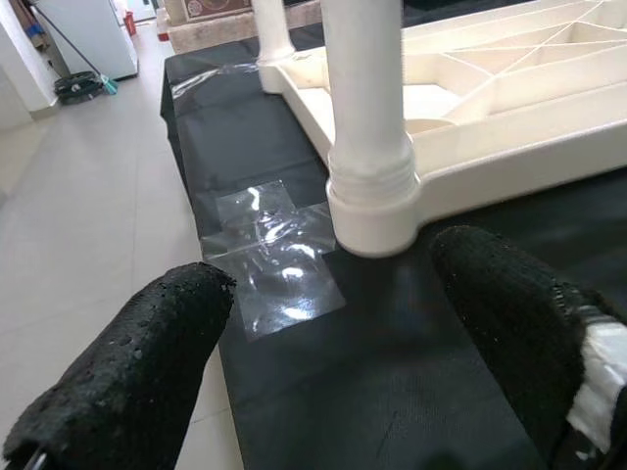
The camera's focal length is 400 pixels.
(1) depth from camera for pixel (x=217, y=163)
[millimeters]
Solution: Somewhere near 367 millimeters.
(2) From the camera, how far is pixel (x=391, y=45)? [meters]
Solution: Around 0.174 meters.
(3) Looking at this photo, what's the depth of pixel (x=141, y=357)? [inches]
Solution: Roughly 2.5 inches from the viewpoint.
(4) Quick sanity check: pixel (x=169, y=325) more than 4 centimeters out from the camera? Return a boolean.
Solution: true
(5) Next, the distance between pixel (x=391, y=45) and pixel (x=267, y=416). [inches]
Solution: Close to 6.7 inches.
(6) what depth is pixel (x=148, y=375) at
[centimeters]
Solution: It's 6.2 centimeters away.
